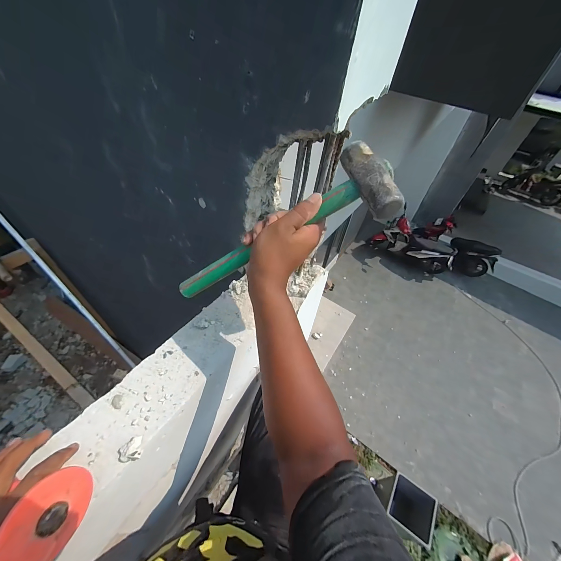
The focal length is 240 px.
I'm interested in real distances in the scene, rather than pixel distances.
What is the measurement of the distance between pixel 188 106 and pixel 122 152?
0.26 metres

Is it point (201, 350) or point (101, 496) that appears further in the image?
point (201, 350)

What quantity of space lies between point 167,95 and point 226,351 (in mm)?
410

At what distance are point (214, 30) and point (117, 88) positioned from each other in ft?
0.87

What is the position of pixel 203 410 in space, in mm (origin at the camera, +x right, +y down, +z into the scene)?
(-134, 227, 427)

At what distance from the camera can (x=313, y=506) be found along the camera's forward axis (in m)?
0.23

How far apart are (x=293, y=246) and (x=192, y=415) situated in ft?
1.07

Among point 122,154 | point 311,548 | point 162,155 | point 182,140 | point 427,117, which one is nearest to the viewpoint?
point 311,548

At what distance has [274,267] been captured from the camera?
0.28 m

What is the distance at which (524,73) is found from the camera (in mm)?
603

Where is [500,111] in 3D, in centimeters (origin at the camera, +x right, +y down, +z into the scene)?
(59.6, -45.8, 66.1)

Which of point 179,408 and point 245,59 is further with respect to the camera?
point 179,408

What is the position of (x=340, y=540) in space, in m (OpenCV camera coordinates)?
(0.049, 0.214, 0.201)

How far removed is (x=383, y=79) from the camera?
31.2 cm

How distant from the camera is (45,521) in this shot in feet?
0.74

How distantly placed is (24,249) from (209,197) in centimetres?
255.0

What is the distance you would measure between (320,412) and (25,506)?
28.7 centimetres

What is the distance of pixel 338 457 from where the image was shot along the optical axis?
0.28 m

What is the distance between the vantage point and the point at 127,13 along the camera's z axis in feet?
1.09

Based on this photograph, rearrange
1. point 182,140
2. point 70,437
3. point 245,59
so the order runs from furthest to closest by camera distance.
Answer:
point 182,140 → point 70,437 → point 245,59

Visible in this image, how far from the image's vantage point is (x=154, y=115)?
1.355ft

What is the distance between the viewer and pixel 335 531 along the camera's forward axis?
0.21 metres

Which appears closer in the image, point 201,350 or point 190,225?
point 201,350
